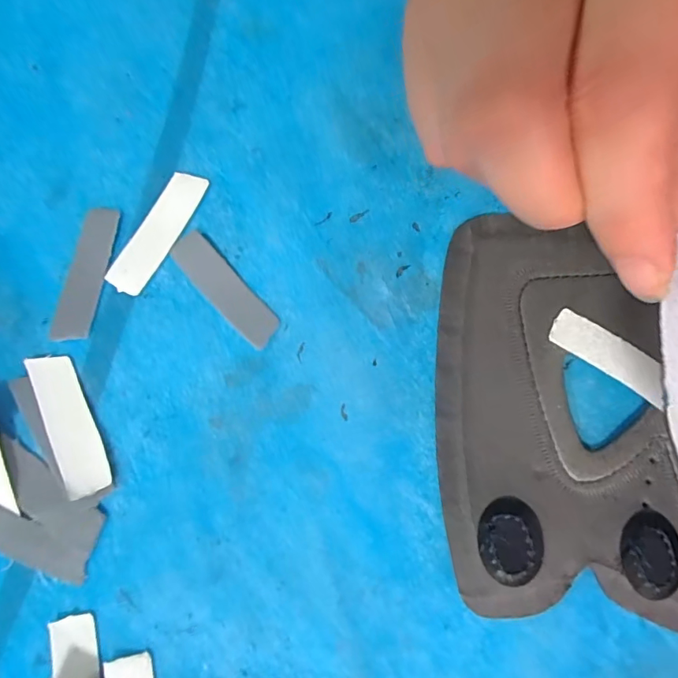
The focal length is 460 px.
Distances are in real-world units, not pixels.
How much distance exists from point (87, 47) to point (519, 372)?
0.20 metres

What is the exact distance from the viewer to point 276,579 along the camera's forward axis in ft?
0.47

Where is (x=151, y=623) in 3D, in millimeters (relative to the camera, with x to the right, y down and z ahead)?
(-56, 85, 138)

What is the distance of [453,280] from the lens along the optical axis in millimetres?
160

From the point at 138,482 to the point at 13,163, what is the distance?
0.403ft

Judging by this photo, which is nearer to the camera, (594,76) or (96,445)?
(594,76)

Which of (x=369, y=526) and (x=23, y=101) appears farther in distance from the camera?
(x=23, y=101)

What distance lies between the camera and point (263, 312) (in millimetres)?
157

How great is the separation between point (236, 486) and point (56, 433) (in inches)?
2.34

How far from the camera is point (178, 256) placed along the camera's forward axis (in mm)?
160

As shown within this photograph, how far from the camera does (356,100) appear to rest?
0.17 metres

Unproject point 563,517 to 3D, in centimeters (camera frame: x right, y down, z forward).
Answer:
(6.9, 5.5, 14.2)

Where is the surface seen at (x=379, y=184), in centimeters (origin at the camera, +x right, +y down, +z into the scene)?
(1.5, -5.6, 16.8)

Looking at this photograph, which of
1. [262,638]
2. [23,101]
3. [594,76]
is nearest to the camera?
[594,76]

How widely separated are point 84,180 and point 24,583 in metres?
0.13

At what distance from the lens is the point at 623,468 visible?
5.76 inches

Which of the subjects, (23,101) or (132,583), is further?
(23,101)

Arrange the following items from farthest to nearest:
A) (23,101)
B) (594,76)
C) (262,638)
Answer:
(23,101) → (262,638) → (594,76)

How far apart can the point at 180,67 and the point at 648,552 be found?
22.8cm

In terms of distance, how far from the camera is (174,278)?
16.0cm

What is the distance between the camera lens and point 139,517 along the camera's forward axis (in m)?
0.14

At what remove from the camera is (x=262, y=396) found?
0.15m

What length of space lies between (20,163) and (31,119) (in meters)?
0.02
